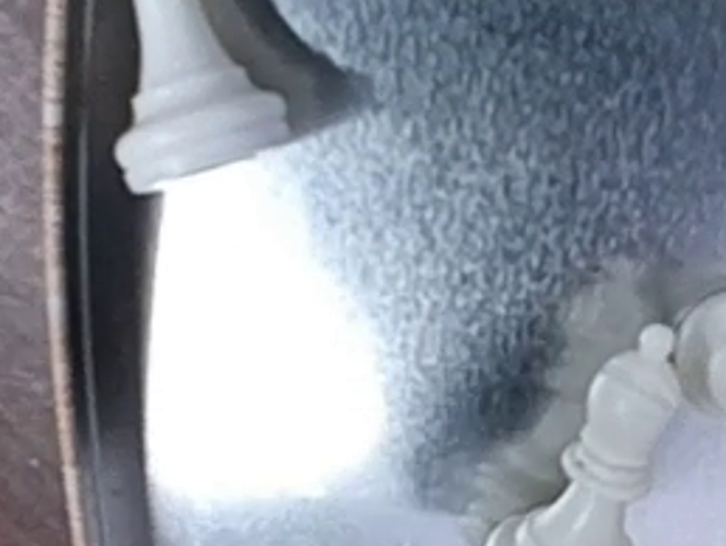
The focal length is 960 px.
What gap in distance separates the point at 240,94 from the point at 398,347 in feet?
0.119

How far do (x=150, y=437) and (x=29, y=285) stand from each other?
24 mm

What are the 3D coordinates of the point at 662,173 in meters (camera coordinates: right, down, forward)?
(0.033, -0.011, 0.101)

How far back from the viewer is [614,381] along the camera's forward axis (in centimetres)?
10.9

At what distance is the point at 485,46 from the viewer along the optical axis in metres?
0.098

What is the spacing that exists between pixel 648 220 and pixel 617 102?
0.014 m

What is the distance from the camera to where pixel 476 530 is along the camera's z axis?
0.390 feet

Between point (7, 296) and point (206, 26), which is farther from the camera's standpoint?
point (7, 296)

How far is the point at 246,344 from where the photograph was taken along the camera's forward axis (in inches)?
4.39

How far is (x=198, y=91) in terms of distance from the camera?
90mm

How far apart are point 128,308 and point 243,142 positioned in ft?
0.097

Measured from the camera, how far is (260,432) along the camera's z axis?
115 mm

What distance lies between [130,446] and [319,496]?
2.4cm

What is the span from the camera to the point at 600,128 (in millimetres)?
100

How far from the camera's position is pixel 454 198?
104 mm

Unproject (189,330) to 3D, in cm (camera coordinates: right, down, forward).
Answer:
(-2.0, 0.7, 11.0)

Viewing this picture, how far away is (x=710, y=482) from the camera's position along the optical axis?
11.4 cm

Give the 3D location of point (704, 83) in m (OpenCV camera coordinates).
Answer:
(0.037, -0.021, 0.097)

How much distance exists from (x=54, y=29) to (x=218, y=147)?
2.1cm
